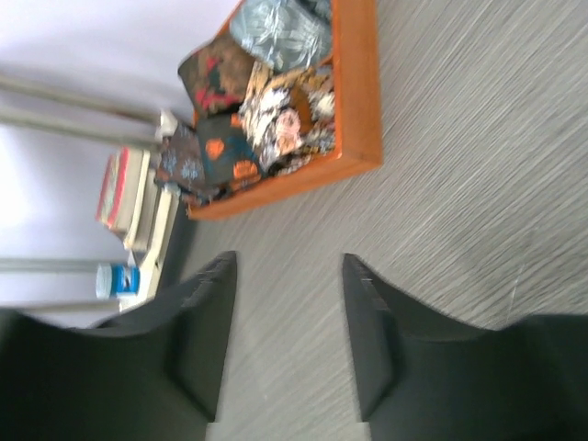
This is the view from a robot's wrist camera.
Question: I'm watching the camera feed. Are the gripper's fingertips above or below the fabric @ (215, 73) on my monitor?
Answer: below

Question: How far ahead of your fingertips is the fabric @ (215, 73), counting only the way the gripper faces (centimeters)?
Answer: about 27.1 cm

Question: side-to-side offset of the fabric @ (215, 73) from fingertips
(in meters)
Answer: 0.081 m to the left

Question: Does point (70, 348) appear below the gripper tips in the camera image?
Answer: yes

